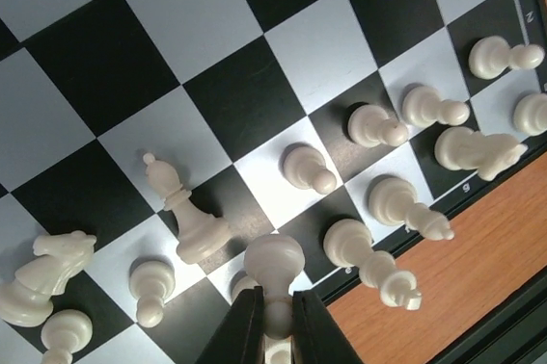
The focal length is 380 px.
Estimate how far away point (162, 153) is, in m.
0.126
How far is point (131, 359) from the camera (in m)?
0.144
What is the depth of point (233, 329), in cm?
7.0
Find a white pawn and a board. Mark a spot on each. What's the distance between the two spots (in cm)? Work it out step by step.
White pawn: pixel (274, 259), depth ≈ 9.3 cm
Board: pixel (191, 1), depth ≈ 11.5 cm
Gap across the image ≈ 7.8 cm
Depth gap = 11.5 − 9.3 = 2.2 cm
Straight-line distance = √(gap across the image² + depth gap²) = √(7.8² + 2.2²) = 8.1 cm
